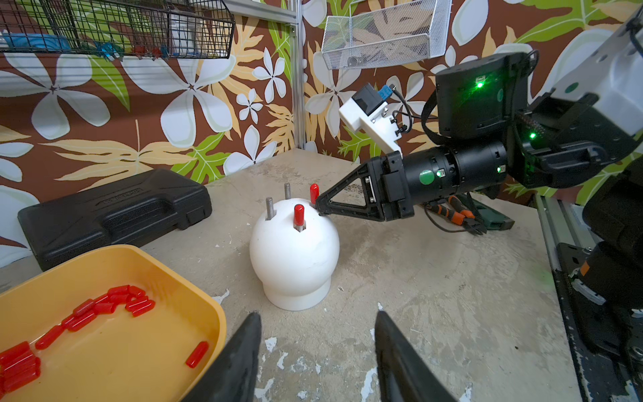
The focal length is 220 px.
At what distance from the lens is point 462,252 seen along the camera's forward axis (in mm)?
383

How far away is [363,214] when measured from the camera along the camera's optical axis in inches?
10.31

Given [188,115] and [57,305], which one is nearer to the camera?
[57,305]

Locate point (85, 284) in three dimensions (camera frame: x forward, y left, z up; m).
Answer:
(0.281, 0.293, -0.102)

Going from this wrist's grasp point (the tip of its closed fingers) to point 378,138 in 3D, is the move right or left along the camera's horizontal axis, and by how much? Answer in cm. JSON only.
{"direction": "right", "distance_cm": 6.7}

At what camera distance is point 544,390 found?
0.731 feet

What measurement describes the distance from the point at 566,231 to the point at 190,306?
65.1 centimetres

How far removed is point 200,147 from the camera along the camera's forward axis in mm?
602

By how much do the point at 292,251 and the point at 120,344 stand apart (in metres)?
0.214

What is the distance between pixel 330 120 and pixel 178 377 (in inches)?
29.64

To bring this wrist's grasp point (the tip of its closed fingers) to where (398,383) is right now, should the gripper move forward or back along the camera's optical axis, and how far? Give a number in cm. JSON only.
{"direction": "back", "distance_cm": 2.6}

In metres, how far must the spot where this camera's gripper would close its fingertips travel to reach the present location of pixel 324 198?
0.187

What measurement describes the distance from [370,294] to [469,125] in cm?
22.6

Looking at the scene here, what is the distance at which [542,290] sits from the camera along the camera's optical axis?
0.321 m

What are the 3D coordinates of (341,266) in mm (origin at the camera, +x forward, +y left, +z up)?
(356, -34, -102)

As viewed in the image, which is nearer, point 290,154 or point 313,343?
point 313,343

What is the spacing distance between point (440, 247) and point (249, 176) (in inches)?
19.51

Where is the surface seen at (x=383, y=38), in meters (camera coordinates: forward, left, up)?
(0.611, -0.174, 0.404)

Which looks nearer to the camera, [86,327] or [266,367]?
[266,367]

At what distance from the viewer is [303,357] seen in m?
0.245

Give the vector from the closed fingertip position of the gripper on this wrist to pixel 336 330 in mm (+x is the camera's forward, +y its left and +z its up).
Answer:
(176, -20, -99)

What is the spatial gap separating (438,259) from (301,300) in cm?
23.5

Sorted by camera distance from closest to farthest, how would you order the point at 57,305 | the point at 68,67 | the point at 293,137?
the point at 57,305 → the point at 68,67 → the point at 293,137

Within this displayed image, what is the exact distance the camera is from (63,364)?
23.4 centimetres

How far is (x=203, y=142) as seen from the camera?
60.7 cm

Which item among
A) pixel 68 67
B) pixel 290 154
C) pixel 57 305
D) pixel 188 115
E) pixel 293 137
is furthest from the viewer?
pixel 293 137

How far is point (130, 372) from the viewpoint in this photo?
0.749ft
